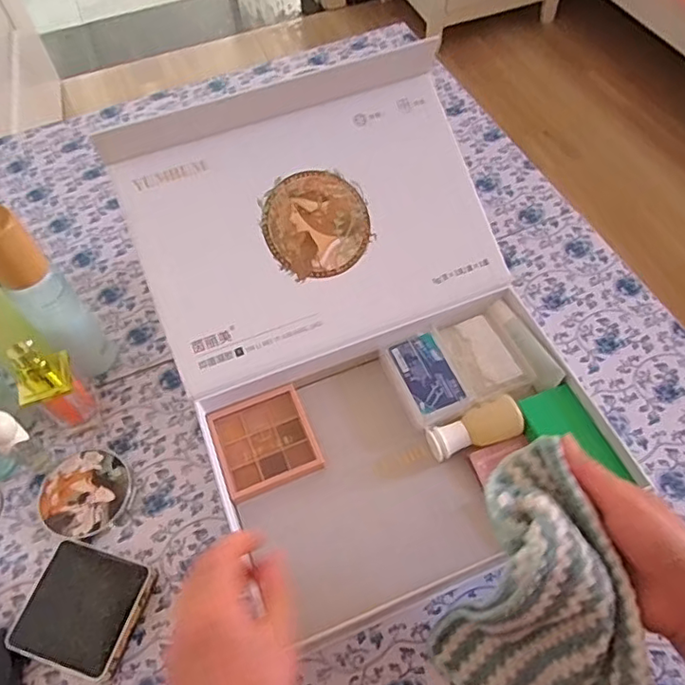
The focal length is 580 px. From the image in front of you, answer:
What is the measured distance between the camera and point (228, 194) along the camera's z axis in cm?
47.6

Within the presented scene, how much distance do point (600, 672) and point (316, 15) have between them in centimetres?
227.7

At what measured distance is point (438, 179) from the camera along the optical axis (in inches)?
19.92

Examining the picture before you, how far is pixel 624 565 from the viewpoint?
0.318m

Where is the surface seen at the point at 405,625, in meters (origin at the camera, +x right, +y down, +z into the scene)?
(0.044, 0.196, 0.401)

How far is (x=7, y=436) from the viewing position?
41.8 centimetres

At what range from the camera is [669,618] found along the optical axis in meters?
0.309

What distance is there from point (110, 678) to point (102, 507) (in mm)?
116

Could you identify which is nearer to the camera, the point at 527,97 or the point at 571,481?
the point at 571,481

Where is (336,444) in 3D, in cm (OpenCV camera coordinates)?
(-0.5, 8.1, 45.8)

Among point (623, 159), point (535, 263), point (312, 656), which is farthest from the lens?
point (623, 159)

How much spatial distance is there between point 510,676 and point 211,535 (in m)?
0.227

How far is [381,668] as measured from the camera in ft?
1.271

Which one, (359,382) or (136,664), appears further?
(359,382)

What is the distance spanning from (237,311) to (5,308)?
0.573 ft

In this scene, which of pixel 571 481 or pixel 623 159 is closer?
pixel 571 481

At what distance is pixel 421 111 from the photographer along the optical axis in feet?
1.666

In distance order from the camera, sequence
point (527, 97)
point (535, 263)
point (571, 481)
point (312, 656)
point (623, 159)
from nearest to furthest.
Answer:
point (571, 481), point (312, 656), point (535, 263), point (623, 159), point (527, 97)

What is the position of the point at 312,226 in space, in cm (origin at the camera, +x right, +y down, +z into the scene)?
(-2.5, -9.7, 48.1)

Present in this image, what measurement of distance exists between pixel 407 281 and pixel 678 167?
1353 mm

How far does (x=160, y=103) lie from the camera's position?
73.8 centimetres

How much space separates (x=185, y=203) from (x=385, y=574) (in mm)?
328

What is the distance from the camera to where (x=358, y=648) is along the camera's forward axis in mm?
394
